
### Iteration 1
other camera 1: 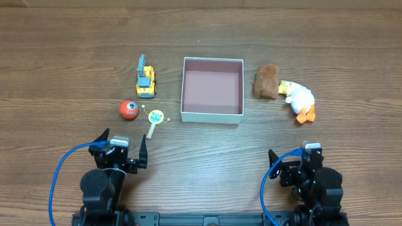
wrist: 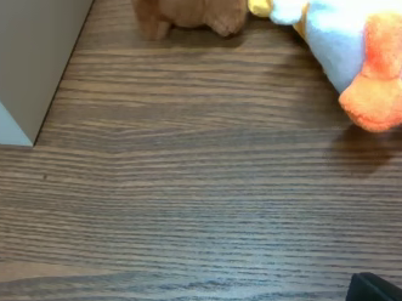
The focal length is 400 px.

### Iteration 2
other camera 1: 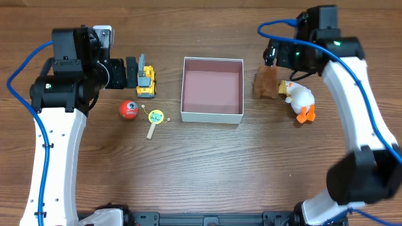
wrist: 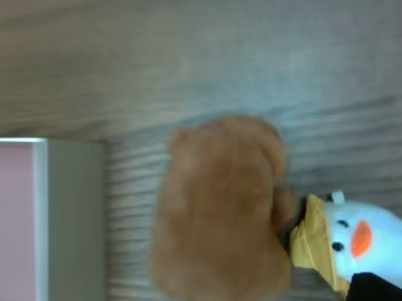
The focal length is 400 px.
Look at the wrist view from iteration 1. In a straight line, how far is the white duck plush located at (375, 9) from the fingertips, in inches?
6.9 inches
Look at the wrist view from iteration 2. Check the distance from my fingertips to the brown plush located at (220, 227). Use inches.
4.4 inches

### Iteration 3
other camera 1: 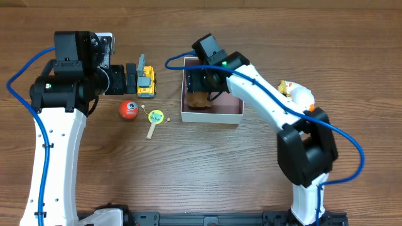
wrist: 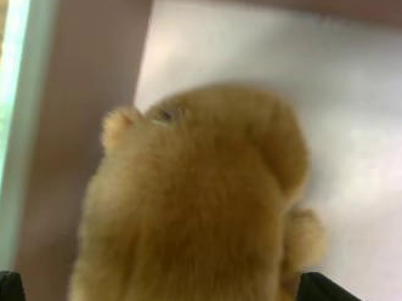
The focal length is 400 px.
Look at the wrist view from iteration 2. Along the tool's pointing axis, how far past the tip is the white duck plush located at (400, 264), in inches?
3.5 inches
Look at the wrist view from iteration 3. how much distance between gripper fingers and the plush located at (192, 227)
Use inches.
0.8 inches
